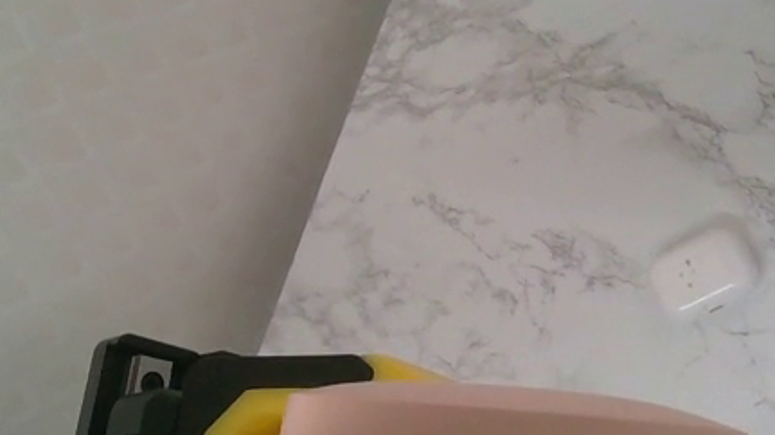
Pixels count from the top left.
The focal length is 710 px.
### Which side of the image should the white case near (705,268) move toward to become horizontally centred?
left

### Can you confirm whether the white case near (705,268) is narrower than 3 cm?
no

